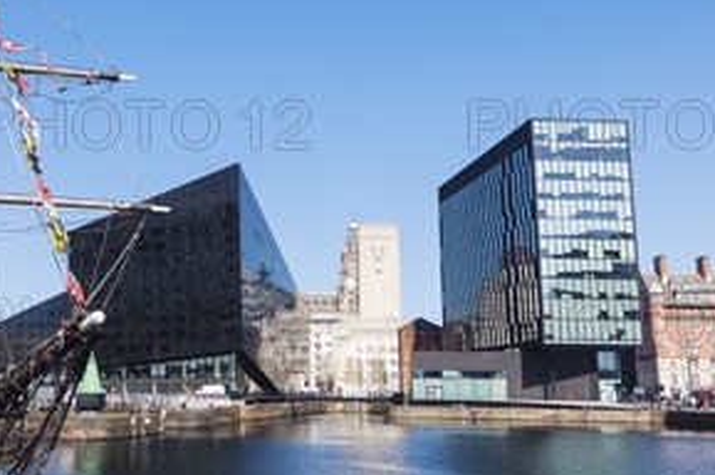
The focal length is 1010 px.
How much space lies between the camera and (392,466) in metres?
72.0

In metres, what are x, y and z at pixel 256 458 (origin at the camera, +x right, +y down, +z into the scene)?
(-7.69, 16.51, 75.62)

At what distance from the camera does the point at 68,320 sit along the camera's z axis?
65.9 feet

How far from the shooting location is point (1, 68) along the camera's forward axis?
23503 mm

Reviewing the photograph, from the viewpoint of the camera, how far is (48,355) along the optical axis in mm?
20184

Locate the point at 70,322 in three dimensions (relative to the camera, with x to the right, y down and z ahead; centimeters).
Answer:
(-582, 175, 1993)

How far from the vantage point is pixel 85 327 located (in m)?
19.9

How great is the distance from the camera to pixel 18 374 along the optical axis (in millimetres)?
20449

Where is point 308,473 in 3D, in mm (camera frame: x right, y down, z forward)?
(-3351, 15275, 66137)

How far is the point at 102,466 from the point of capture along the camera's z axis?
69.2 metres

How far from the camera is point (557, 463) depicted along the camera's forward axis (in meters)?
74.7

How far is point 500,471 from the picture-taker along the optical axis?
69.1m
